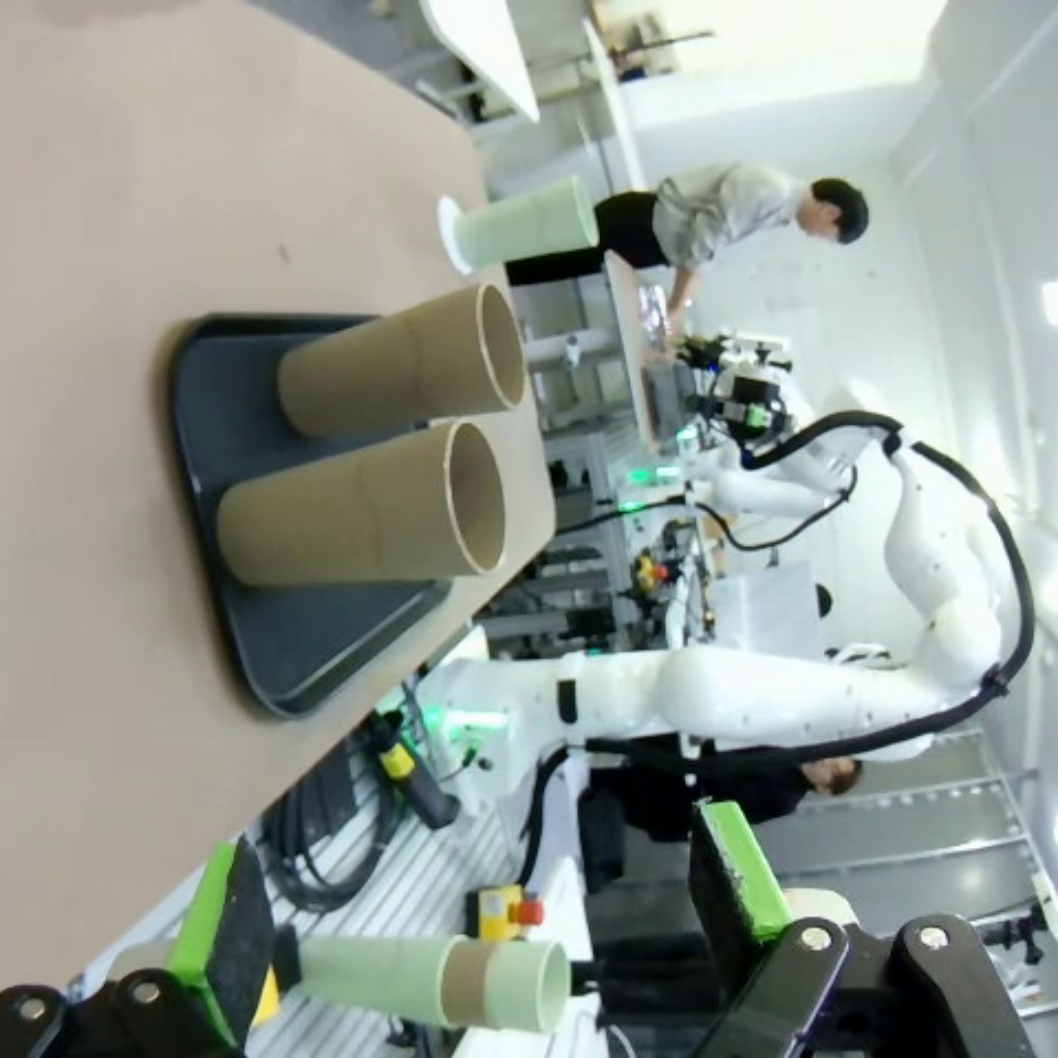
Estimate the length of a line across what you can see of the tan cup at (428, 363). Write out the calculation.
Physical size ≈ 16.9 cm
Edges: (281, 400), (518, 341)
Size in the image = √((518 - 281)² + (400 - 341)²) = 244 px
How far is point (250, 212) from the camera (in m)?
0.543
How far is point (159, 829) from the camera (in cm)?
39.2
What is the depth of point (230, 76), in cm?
53.1
